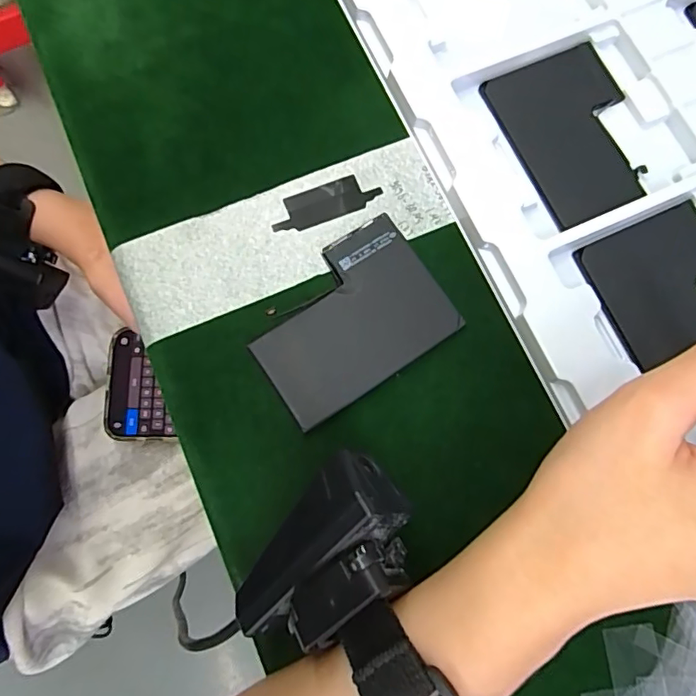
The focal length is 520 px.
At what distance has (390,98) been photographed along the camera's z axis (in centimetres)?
27.2

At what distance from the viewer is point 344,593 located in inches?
6.69

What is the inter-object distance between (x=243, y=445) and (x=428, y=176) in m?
0.162

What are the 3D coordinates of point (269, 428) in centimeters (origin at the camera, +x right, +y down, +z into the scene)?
(-3.5, 3.5, 23.6)

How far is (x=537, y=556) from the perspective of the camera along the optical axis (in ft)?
0.534

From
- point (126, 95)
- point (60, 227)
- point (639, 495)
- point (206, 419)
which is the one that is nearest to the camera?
point (639, 495)

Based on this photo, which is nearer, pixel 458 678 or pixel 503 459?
pixel 458 678

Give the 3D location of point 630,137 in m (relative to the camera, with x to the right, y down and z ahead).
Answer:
(0.151, -0.113, 0.269)

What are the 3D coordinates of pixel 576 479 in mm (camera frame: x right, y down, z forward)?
(70, 40, 162)

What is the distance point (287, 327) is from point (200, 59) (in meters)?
0.160

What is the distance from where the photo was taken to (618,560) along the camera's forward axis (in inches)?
6.08

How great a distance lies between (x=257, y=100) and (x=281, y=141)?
1.14 inches

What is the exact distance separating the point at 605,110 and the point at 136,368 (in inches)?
13.47

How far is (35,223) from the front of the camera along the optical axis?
0.336m

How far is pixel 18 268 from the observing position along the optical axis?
1.208ft

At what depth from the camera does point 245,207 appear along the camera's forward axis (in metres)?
0.258

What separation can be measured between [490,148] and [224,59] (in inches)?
5.95

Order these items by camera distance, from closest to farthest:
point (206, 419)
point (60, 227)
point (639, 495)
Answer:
1. point (639, 495)
2. point (206, 419)
3. point (60, 227)

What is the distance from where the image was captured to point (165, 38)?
277 millimetres

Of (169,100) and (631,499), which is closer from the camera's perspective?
(631,499)

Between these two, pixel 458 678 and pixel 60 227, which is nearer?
pixel 458 678

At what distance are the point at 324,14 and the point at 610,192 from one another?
0.185m

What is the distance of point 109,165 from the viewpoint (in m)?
0.258
